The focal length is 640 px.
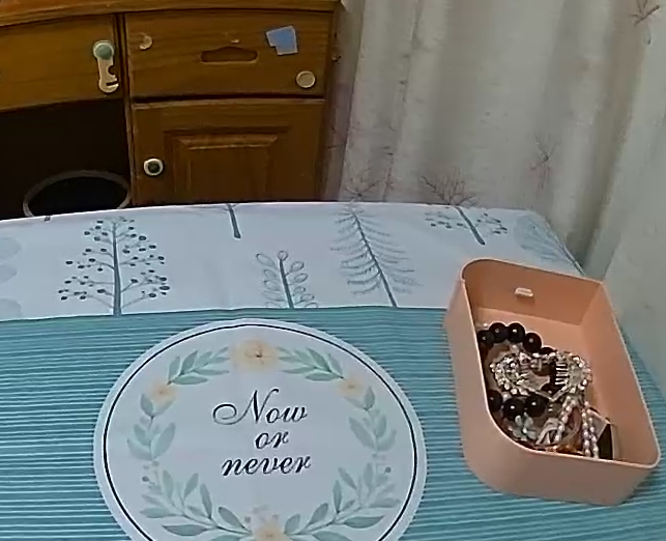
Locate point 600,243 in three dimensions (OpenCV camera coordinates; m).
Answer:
(0.279, -0.042, 0.625)

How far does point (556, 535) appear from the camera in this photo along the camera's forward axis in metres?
0.355

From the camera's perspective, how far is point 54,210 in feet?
4.164

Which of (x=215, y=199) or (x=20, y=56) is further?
(x=215, y=199)

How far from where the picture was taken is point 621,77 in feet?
1.812

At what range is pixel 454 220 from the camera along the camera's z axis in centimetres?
60.5

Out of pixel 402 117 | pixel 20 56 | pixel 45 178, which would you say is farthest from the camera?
pixel 45 178

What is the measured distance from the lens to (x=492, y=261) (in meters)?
0.479

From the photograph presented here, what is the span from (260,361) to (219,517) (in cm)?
12.3

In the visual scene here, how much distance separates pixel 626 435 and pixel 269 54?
81.4 centimetres

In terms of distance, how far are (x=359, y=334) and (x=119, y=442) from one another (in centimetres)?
18.8

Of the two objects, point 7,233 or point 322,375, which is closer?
point 322,375

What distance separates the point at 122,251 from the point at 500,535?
354mm

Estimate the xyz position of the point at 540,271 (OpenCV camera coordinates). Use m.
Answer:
(0.163, -0.006, 0.484)

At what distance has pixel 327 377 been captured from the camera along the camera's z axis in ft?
1.385

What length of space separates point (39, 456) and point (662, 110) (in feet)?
1.895

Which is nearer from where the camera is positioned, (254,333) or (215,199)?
(254,333)

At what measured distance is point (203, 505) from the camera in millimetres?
330

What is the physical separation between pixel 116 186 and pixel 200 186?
0.926 ft

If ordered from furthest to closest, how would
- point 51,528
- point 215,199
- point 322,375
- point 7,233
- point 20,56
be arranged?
point 215,199
point 20,56
point 7,233
point 322,375
point 51,528

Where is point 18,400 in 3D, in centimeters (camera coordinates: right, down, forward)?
(-20.1, 7.9, 36.7)

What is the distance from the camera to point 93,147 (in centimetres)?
131.7

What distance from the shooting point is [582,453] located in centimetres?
38.7
